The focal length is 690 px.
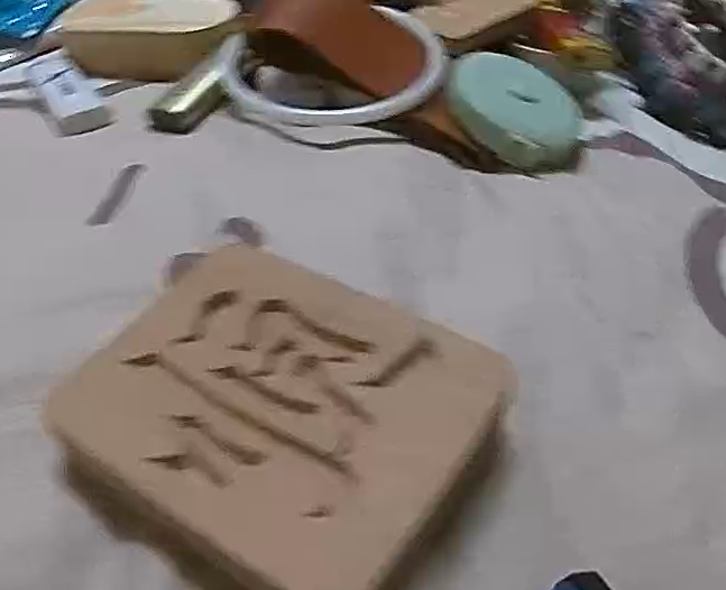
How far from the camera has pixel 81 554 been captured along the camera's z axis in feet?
0.364

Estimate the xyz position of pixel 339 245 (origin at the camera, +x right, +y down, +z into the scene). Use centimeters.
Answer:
(-0.6, -1.3, 18.4)

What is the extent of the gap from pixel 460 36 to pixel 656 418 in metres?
0.171

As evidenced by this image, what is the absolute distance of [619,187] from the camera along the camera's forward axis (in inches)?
8.68

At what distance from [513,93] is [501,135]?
0.023 metres

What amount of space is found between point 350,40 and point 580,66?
9.0 cm

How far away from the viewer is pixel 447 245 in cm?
18.9

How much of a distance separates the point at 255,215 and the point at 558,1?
0.668 ft

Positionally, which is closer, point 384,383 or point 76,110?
point 384,383

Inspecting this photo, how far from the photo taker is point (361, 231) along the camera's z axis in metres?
0.190

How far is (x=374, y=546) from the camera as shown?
103mm

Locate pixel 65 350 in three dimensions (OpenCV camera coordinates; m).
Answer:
(-0.069, 0.012, 0.150)

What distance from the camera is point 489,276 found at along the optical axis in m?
0.181

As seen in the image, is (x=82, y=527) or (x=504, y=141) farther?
(x=504, y=141)

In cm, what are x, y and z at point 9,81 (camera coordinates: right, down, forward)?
(-15.8, -10.4, 27.8)

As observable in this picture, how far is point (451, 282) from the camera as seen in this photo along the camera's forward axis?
17.8cm

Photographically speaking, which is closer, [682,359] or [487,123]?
[682,359]

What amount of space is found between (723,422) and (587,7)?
8.69 inches

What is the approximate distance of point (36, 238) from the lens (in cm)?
18.4

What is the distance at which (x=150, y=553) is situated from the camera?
0.371 ft

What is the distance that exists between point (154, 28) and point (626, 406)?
0.754 feet

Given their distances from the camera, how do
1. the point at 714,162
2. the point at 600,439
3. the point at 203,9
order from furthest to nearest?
the point at 203,9 → the point at 714,162 → the point at 600,439

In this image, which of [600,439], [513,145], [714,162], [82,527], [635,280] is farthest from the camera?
[714,162]
